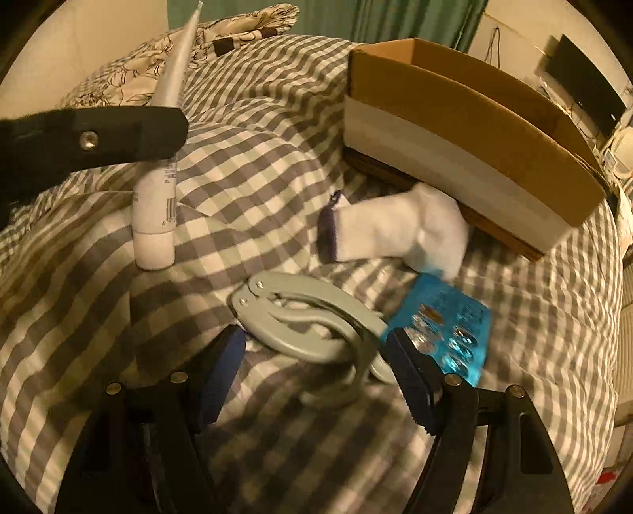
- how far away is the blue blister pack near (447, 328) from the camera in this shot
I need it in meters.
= 0.139
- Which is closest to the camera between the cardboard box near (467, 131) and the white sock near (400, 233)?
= cardboard box
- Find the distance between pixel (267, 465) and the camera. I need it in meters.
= 0.082
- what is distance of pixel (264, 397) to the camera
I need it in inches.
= 4.2
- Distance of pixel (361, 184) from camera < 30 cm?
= Yes.
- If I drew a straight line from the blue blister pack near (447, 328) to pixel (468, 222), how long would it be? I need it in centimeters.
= 9.7
